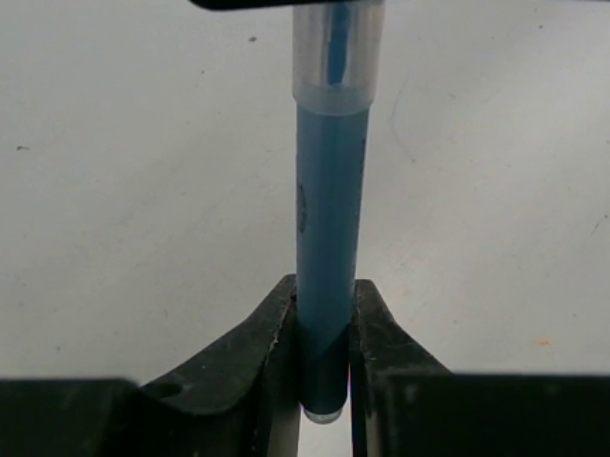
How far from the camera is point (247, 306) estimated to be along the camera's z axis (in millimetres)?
381

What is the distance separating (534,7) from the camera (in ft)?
1.676

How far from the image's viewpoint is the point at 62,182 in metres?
0.424

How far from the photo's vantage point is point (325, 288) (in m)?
0.109

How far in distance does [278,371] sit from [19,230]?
37.1 centimetres

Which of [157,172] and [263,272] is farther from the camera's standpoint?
[157,172]

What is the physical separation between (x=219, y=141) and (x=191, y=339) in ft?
0.515

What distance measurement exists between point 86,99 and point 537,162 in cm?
36.6

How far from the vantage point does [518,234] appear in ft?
1.330

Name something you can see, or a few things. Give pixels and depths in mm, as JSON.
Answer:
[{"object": "thin blue pen", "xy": [333, 196], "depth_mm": 97}]

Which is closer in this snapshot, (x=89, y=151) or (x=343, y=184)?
(x=343, y=184)

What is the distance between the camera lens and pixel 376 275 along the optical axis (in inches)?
15.41

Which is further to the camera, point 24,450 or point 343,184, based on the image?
point 343,184

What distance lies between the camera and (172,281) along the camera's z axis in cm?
39.0

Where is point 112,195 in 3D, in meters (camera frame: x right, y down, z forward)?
(-0.141, -0.024, 0.419)

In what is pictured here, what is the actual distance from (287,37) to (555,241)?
0.284 metres

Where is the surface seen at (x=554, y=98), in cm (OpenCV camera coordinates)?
(21.6, -11.3, 46.4)

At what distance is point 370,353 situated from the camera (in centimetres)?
9.1
